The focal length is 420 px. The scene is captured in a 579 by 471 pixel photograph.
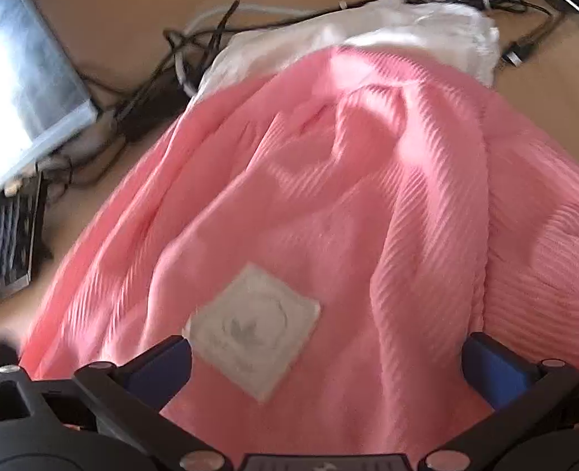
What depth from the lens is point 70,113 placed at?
0.30m

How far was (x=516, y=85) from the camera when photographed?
0.22 m

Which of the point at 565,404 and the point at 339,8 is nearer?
the point at 565,404

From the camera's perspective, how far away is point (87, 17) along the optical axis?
0.43 m

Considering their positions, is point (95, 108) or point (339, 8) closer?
point (95, 108)

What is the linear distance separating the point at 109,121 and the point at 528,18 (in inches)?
18.71

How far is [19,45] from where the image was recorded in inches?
10.56

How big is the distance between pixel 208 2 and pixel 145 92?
124 mm

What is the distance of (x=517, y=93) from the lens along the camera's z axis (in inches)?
8.36

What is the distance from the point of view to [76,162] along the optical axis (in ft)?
1.71

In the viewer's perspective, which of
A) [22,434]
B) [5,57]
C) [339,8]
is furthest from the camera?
[339,8]

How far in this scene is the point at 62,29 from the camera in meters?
0.44

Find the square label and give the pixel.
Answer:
(254, 327)

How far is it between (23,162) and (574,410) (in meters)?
0.45

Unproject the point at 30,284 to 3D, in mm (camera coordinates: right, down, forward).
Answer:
(-295, 52, 405)

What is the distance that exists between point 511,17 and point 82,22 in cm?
47.8

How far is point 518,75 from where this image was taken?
221mm

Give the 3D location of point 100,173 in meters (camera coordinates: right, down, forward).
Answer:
(-0.234, -0.076, 0.473)
